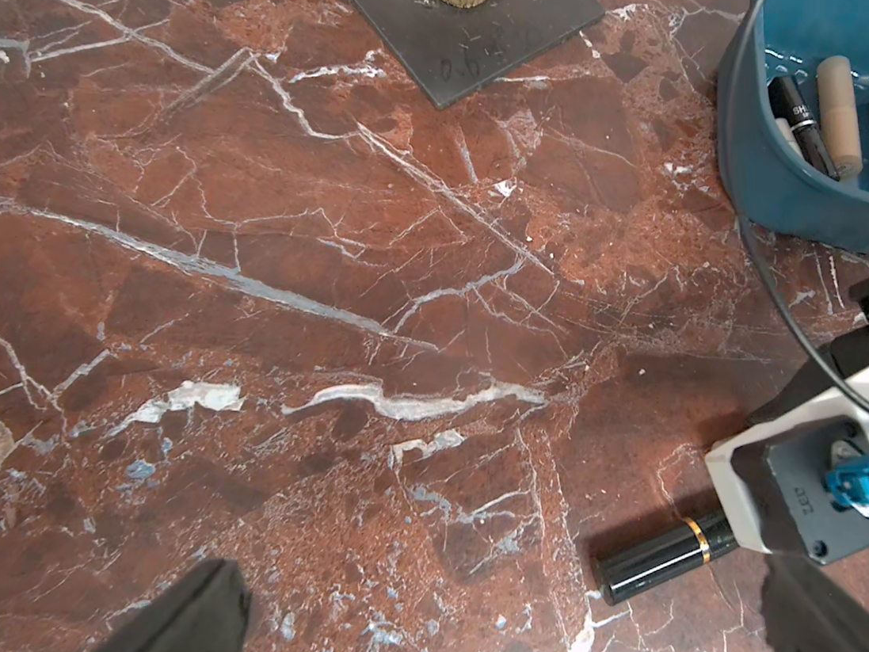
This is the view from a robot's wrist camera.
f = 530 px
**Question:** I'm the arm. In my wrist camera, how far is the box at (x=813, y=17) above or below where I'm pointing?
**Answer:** In the gripper's frame, the box at (x=813, y=17) sits relative to its pointing line, up or down, at 76 mm up.

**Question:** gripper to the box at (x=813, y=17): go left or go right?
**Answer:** Measured against the claw, the box at (x=813, y=17) lies right.

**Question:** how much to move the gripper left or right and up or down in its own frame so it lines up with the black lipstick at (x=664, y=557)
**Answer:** The in-plane displacement from the gripper axis to the black lipstick at (x=664, y=557) amounts to 73 mm right and 121 mm down.

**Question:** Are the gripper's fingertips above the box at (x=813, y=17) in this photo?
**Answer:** No.

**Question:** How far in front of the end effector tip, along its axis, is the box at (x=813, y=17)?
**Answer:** Depth-wise, along the approach, the box at (x=813, y=17) lies in front of the fingers by 330 mm.

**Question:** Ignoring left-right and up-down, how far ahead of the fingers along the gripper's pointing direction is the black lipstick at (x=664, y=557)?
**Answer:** The remaining forward travel before the fingers are even with the black lipstick at (x=664, y=557) is 97 mm.

